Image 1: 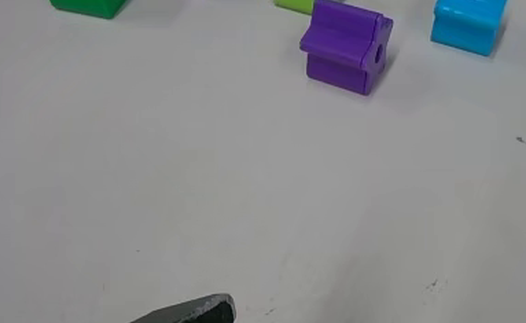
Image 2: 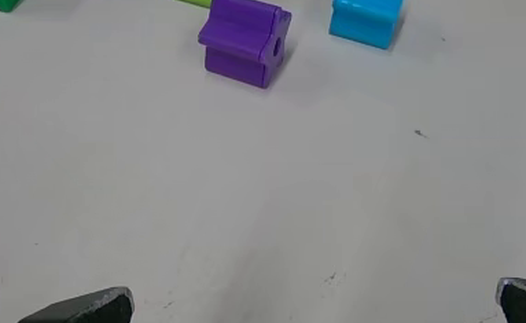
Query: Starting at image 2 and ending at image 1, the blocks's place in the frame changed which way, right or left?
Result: right
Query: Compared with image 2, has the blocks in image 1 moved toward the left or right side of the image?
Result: right
